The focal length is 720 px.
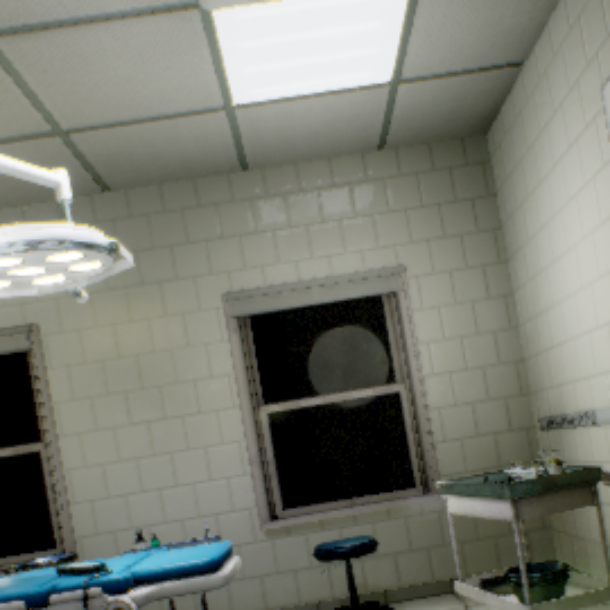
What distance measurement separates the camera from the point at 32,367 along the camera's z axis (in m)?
5.45

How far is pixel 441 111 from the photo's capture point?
515cm

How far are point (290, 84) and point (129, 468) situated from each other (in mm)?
2789

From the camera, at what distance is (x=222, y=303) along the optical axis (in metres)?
5.43

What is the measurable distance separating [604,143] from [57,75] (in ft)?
9.04

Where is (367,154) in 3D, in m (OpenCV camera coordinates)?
(0.48, -1.03, 5.65)

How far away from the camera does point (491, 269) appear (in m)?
5.46

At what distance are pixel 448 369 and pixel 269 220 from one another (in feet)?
5.60

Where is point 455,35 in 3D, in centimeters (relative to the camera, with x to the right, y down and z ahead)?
(83, -140, 426)

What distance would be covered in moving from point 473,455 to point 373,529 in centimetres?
92

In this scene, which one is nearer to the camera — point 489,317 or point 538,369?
point 538,369

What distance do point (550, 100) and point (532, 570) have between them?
263cm

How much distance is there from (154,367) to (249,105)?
6.29ft

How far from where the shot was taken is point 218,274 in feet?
18.0

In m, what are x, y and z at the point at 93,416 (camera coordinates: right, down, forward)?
(-1.53, 0.85, 5.28)

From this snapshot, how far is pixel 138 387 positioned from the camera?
17.4 feet

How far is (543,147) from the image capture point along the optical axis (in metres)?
4.52

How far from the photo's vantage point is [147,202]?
5598 mm

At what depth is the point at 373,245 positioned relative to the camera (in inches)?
217
